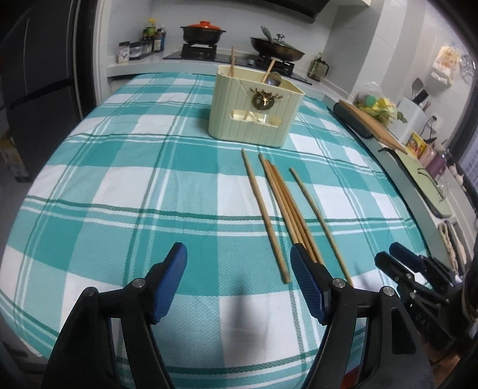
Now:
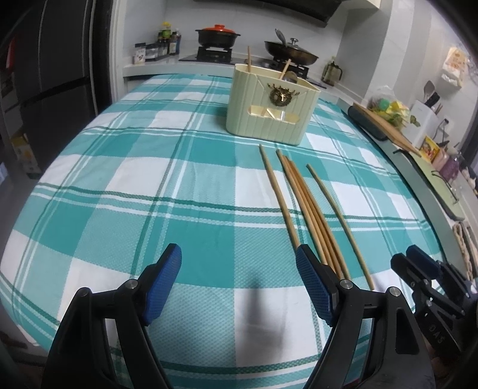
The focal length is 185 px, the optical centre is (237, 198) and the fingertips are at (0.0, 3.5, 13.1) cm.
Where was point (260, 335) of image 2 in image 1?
[246, 338]
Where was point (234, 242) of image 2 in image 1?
[217, 252]
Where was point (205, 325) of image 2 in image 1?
[194, 330]
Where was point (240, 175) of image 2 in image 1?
[223, 182]
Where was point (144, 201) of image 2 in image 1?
[130, 213]
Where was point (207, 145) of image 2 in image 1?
[190, 151]
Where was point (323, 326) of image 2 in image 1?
[305, 328]
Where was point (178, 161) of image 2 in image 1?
[161, 169]
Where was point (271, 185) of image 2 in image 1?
[253, 192]
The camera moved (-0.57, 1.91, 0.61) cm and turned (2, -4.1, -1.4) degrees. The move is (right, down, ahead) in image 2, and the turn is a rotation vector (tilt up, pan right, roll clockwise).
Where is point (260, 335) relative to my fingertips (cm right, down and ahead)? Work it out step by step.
In image 1: (246, 338)
Lens distortion: too large to triangulate
Depth ~ 12.6 cm
Right of the camera ~ 2.0 cm
Down from the camera ~ 11.8 cm
From the fingertips = (right, down, depth) - fingertips = (2.0, 11.8, 12.6) - (0.0, 3.5, 13.1) = (2.0, 8.3, -0.5) cm
Between the fingers? no
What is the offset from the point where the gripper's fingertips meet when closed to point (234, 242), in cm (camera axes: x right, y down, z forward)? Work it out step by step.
In image 1: (217, 252)
Lens distortion: too large to triangulate
Depth ~ 18.7 cm
Right of the camera ~ -0.4 cm
Down from the camera ~ 4.6 cm
From the fingertips = (right, down, depth) - fingertips = (-0.4, 4.6, 18.7) - (0.0, 3.5, 13.1) = (-0.4, 1.1, 5.6) cm
Between the fingers? no
